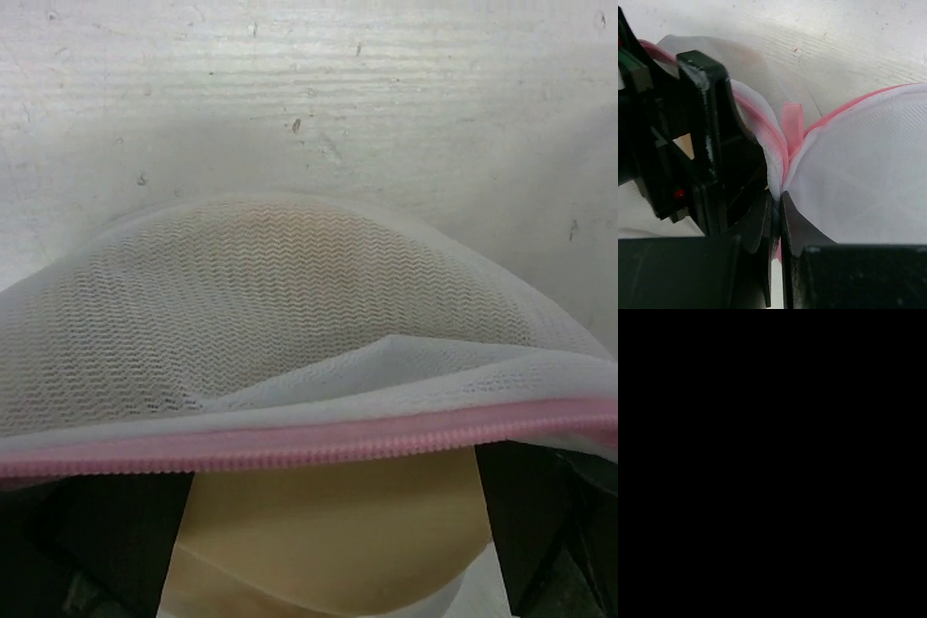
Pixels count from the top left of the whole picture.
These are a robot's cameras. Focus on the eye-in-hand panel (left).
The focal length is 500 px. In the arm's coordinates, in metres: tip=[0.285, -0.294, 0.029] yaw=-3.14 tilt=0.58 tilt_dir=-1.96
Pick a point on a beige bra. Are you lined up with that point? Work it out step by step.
Beige bra: at (325, 528)
Where the gripper would land: (332, 371)
Error right in the picture ≈ -0.008 m
Error up in the picture ≈ -0.033 m
Picture right, in the arm's axes = (cos(yaw), sin(yaw)) = (cos(-3.14), sin(-3.14)) = (-1.000, -0.002)
Picture up, in the arm's axes = (-sin(yaw), cos(yaw)) = (0.002, -1.000)
Move = error right × picture right + error up × picture up = -0.008 × (-1.000, -0.002) + (-0.033) × (0.002, -1.000) = (0.008, 0.033) m
Goal = tip + move = (0.285, -0.294) + (0.008, 0.033) = (0.293, -0.261) m
Distance to move = √(0.008² + 0.033²) = 0.034 m
Lined up (within 0.02 m)? 0.034 ≥ 0.02, so no
